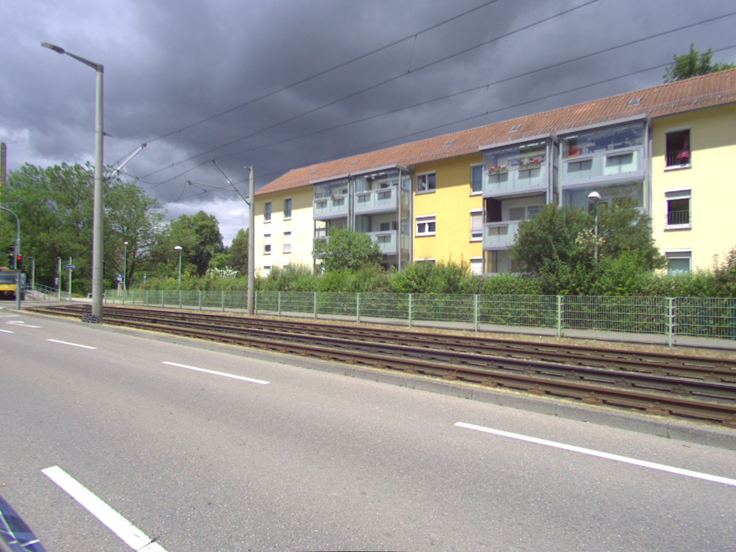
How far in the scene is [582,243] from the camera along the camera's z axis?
15.4 m

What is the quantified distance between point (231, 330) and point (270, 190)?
24729 millimetres

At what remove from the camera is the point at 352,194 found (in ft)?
99.0

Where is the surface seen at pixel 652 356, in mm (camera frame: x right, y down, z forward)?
(5963, 1650, 9787)

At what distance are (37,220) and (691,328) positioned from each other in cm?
8144

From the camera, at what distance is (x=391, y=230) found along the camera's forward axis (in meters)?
30.2

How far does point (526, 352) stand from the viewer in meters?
10.1

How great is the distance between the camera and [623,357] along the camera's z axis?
10.0m

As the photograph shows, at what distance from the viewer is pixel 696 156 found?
1998cm

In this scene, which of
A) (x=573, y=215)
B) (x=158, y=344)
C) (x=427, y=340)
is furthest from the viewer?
(x=573, y=215)

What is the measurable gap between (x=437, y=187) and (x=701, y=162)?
42.0 ft

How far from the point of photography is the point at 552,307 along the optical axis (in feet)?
49.0

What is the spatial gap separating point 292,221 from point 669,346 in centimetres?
2896

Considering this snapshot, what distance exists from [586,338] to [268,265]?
29507mm

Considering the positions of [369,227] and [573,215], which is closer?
[573,215]

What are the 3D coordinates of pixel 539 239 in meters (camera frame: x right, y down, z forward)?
(5.59, -1.14, 15.14)

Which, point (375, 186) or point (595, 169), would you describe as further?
point (375, 186)

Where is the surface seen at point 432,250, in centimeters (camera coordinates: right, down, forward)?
(390, -151, 2805)

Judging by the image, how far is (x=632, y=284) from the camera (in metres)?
13.3

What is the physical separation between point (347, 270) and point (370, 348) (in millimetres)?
11318

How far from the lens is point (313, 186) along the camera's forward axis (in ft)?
114

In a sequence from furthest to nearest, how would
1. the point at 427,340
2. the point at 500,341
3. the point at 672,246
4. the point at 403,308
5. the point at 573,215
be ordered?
1. the point at 672,246
2. the point at 403,308
3. the point at 573,215
4. the point at 427,340
5. the point at 500,341

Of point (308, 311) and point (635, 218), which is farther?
point (308, 311)
